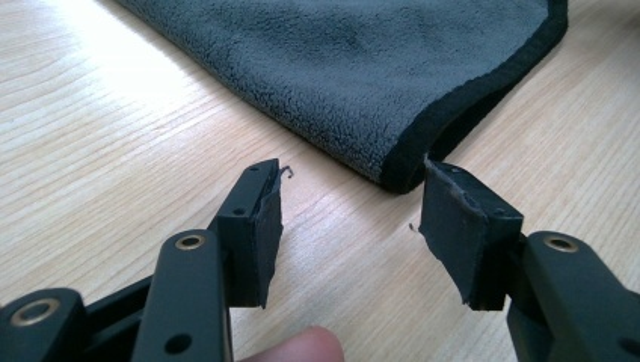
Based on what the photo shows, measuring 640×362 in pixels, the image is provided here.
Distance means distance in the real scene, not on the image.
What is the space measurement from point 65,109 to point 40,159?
0.028m

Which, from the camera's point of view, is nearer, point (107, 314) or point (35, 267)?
point (107, 314)

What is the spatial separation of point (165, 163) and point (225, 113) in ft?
0.115

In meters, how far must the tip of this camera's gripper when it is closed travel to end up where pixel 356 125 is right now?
0.032

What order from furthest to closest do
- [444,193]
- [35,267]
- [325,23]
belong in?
[325,23]
[35,267]
[444,193]

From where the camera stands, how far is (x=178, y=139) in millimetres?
139

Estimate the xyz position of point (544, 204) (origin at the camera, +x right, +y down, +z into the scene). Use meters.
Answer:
(0.092, 0.009, 0.133)

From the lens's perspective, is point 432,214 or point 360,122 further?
point 360,122

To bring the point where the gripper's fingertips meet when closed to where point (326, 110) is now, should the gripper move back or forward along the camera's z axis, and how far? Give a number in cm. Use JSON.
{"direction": "forward", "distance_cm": 2.0}

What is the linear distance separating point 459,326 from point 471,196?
0.179 ft

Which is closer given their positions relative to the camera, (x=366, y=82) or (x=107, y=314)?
(x=107, y=314)

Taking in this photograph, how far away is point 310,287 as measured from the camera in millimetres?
109

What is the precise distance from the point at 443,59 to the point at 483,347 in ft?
0.441

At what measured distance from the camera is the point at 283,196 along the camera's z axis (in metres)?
0.127

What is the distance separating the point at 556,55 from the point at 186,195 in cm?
21.5

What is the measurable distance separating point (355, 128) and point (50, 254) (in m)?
0.115

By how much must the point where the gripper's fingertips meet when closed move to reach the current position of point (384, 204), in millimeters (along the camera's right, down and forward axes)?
(15, 2, 15)

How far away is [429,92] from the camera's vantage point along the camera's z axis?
12.9 centimetres

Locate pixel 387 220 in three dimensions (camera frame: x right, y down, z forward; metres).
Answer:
(0.025, 0.015, 0.125)

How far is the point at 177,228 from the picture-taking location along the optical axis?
0.385 ft

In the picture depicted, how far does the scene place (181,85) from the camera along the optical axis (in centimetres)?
15.8

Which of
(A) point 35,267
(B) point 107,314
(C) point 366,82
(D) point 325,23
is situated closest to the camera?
(B) point 107,314

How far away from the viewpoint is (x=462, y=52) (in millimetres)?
175

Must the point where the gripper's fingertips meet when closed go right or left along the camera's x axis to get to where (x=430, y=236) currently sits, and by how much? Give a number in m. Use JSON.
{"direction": "right", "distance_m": 0.022}

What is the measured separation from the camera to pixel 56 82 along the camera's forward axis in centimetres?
15.3

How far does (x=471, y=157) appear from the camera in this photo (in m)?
0.144

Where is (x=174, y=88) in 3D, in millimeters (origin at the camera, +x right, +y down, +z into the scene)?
(-70, -45, 156)
